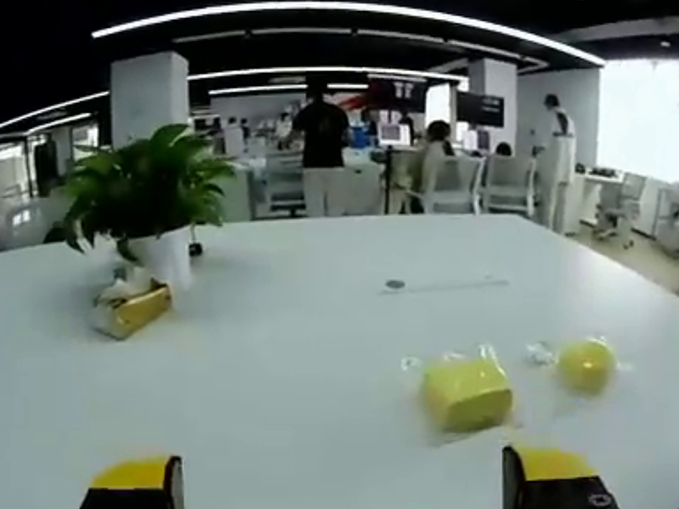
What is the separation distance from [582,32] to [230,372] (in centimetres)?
568.7

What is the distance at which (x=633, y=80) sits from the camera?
376.6 cm

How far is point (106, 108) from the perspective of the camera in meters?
4.719

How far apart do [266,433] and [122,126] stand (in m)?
5.943

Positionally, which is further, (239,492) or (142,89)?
(142,89)

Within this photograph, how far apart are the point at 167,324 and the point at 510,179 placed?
3333 millimetres

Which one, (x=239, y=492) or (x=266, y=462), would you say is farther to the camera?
(x=266, y=462)

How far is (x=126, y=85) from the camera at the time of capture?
4.666 metres

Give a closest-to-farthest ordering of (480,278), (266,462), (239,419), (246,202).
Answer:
1. (266,462)
2. (239,419)
3. (480,278)
4. (246,202)

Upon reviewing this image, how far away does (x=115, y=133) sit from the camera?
481.6 cm

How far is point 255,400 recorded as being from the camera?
40.8 centimetres

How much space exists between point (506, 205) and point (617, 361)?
314.0cm

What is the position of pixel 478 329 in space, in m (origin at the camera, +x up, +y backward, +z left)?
(-0.117, -0.558, -0.221)

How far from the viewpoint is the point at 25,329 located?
52.8 centimetres

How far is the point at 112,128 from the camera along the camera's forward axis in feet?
15.666

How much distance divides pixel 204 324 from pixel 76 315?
0.295m

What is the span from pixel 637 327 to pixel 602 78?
236.35 inches

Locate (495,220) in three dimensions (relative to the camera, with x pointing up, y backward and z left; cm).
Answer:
(13.2, -127.8, -56.8)

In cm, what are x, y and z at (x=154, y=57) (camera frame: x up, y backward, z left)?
(311.4, -472.2, 284.3)

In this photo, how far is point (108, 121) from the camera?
4.801 metres

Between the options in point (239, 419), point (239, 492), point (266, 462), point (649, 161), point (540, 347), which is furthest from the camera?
point (649, 161)

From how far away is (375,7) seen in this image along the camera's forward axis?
3748mm

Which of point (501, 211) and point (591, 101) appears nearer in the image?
point (501, 211)
